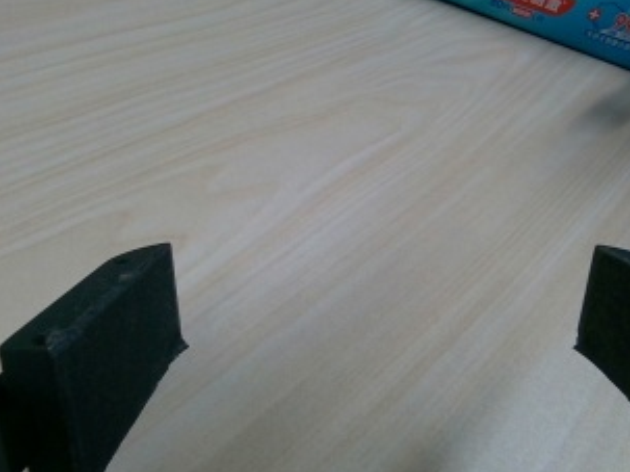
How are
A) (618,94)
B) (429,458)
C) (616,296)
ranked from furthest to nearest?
(618,94), (429,458), (616,296)

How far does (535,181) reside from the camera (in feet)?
0.653

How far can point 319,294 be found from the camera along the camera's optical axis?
15.1 cm

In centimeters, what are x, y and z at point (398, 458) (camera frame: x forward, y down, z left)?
(12.1, 6.0, -2.3)

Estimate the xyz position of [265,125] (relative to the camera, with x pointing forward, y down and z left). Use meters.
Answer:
(0.203, -0.049, 0.022)

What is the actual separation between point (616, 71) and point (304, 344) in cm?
27.6

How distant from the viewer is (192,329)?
139 mm

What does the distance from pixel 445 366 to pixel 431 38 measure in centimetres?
21.3

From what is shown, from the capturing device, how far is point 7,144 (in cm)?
18.0

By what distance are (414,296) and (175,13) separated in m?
0.212

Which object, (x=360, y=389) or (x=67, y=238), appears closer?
(x=360, y=389)

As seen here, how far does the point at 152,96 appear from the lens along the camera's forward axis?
8.18 inches

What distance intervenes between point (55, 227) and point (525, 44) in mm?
284

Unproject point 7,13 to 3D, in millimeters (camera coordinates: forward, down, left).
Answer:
(239, -115, 158)

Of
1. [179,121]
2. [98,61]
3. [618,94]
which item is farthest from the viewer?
[618,94]

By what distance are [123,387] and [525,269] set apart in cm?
14.4

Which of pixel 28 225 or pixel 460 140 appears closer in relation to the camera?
pixel 28 225

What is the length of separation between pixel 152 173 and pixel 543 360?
0.156 meters

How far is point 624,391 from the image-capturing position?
83mm

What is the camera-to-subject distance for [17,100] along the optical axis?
0.197m

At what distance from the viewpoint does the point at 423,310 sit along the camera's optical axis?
0.151 meters

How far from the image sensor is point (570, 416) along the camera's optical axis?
13.3cm

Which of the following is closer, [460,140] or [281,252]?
[281,252]
